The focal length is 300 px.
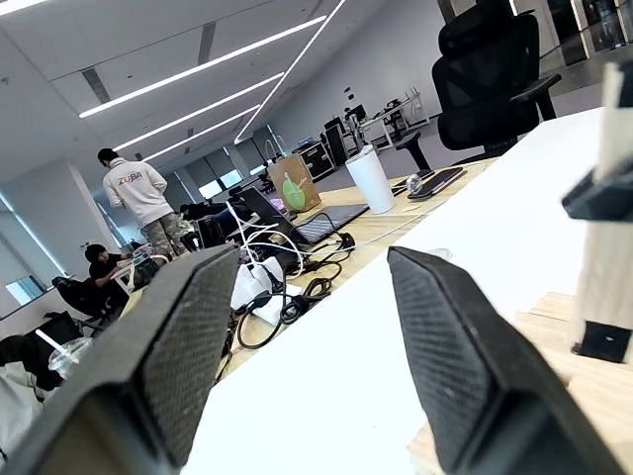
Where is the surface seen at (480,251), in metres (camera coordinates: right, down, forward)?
(0.248, 0.007, 0.452)

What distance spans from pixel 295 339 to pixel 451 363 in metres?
0.44

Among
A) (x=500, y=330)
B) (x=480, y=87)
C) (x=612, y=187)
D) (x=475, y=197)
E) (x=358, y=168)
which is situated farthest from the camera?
(x=480, y=87)

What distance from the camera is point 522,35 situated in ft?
4.00

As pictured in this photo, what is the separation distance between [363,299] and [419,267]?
42.6cm

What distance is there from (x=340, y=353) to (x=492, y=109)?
1.45 metres

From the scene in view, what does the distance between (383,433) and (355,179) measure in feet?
2.18

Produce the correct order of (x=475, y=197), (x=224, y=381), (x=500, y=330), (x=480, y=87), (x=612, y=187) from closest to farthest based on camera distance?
1. (x=500, y=330)
2. (x=612, y=187)
3. (x=224, y=381)
4. (x=475, y=197)
5. (x=480, y=87)

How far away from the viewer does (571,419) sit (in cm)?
4.4

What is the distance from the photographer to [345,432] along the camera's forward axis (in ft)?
0.96

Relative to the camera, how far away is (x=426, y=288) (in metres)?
0.07

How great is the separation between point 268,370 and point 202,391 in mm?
396

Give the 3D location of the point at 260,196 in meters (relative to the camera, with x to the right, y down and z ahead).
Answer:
(-0.155, -0.142, 0.837)

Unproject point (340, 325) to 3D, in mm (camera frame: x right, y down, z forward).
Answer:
(38, 119, 456)

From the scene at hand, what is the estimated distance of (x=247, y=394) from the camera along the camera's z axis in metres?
0.41

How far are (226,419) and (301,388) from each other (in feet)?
0.36

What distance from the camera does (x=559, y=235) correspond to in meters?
0.40

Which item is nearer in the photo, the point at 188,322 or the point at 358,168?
the point at 188,322

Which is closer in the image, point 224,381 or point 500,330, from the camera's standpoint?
point 500,330

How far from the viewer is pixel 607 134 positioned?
120 mm

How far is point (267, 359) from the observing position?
46.8 cm

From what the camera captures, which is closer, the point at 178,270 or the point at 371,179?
the point at 178,270

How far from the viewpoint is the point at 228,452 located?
34.0 centimetres
